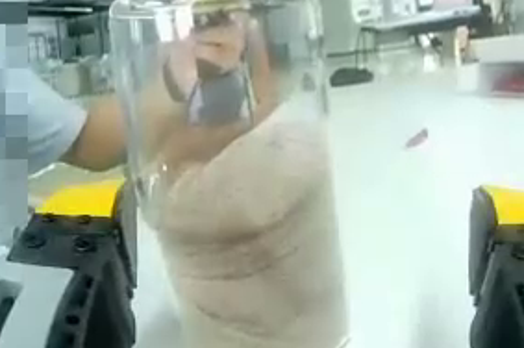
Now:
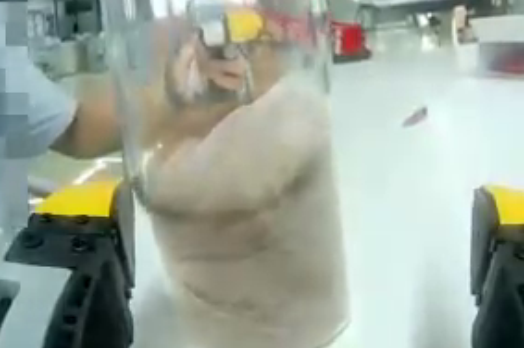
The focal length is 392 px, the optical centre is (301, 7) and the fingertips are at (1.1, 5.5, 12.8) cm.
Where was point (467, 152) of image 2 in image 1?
[467, 172]
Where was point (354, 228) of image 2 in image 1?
[358, 249]
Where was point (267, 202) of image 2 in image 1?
[270, 224]
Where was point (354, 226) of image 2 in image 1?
[358, 247]
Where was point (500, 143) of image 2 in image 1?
[501, 162]
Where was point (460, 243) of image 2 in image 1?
[459, 250]
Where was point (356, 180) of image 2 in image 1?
[356, 201]
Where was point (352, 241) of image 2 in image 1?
[352, 261]
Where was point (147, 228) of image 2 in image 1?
[153, 245]
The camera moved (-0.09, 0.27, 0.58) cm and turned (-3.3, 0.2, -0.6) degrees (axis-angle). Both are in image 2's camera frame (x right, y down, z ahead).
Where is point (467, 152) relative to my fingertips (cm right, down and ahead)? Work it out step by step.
Same point in image 1: (467, 172)
Lens distortion: too large to triangulate
Depth by eye: about 27.6 cm
Right of the camera: about 13.1 cm
Down from the camera: about 11.5 cm
From the fingertips = (right, down, depth) - fingertips = (13.1, 11.5, 27.6) - (1.1, 5.5, 12.8) = (12.0, 6.0, 14.8) cm
Between the fingers? no
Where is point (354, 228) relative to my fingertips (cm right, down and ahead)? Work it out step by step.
Same point in image 1: (358, 249)
Lens distortion: too large to triangulate
Depth by eye: about 19.5 cm
Right of the camera: about 3.0 cm
Down from the camera: about 12.5 cm
From the fingertips = (right, down, depth) - fingertips = (3.0, 12.5, 19.5) - (1.1, 5.5, 12.8) = (1.9, 7.0, 6.7) cm
Between the fingers? no
